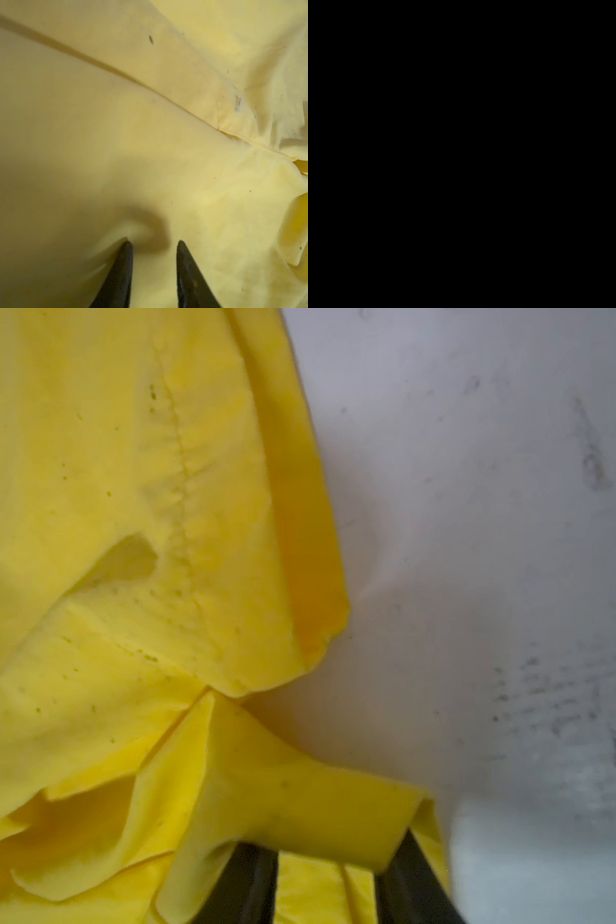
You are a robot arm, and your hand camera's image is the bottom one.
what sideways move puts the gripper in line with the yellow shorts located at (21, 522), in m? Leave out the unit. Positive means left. 0.117
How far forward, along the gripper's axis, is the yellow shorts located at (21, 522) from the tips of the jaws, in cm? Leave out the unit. 7.4
